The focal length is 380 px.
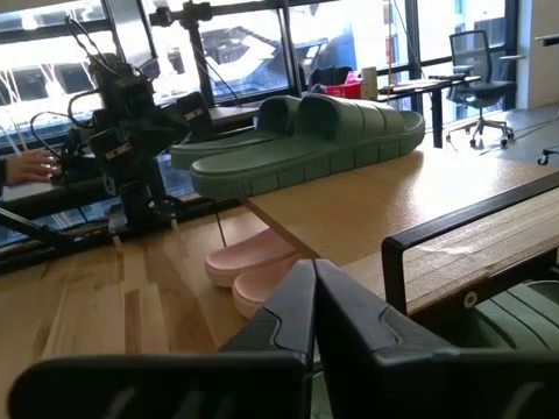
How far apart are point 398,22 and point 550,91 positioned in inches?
76.56

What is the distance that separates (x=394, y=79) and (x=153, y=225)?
13.370ft

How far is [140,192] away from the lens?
2.329 ft

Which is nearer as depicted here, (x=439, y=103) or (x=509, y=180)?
(x=509, y=180)

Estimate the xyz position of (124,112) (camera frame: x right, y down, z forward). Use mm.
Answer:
(-253, -158, 615)

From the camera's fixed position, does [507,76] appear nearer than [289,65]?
No

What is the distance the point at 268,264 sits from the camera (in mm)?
447

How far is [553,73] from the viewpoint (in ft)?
13.843

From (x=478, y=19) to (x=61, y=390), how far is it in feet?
17.057

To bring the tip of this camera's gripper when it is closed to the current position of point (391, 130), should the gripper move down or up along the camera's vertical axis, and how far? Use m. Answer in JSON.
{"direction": "up", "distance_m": 0.095}

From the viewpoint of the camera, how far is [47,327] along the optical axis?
0.469 m

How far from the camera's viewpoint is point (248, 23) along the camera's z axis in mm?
3570

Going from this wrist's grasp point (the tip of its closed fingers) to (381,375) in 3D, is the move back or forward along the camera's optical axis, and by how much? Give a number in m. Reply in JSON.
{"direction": "back", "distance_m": 0.054}

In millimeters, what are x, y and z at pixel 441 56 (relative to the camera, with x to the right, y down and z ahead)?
(1837, -1732, 4263)

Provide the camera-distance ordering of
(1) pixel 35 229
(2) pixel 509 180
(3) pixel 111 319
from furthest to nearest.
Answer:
(1) pixel 35 229 > (3) pixel 111 319 > (2) pixel 509 180

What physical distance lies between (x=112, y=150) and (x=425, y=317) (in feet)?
2.150

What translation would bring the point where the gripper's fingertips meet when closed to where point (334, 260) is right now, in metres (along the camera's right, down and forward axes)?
(0.018, 0.008, 0.092)

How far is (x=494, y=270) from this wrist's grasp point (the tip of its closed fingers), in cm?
7.5

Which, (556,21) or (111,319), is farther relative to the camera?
(556,21)

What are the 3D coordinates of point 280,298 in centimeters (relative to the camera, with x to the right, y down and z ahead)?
(0.0, 1.9, 7.9)

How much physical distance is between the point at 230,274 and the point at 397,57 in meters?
4.304

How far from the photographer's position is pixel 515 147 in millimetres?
3490

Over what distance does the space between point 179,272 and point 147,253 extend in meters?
0.124

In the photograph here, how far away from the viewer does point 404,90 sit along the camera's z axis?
2.817 meters

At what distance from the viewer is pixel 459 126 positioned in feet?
13.503

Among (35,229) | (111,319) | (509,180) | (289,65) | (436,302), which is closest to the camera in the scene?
(436,302)

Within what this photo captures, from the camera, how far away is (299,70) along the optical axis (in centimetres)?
382.4
